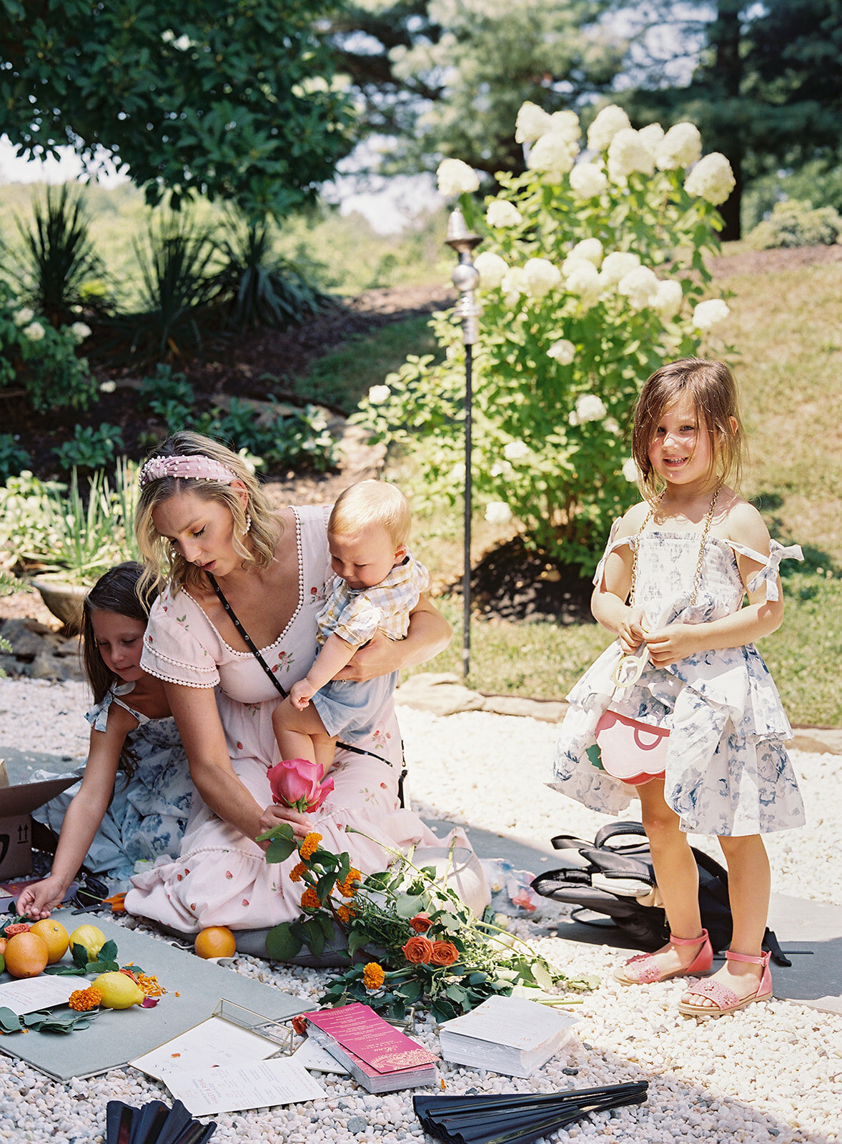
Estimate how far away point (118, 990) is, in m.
1.93
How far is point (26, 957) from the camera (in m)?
2.01
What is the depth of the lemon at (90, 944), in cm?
210.5
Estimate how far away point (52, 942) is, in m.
2.09
